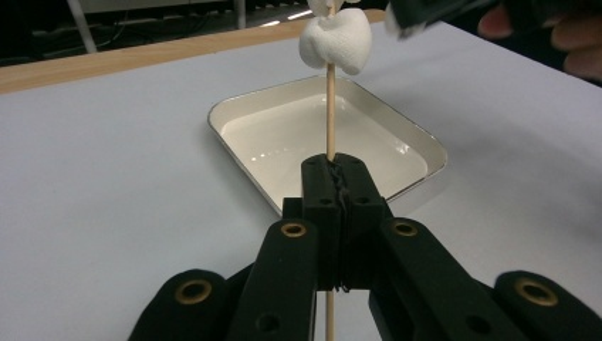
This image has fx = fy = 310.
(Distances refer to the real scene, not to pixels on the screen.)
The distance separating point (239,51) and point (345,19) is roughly 30.0 cm.
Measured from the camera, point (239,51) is 36.6 cm away.
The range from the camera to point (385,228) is 7.1 cm.
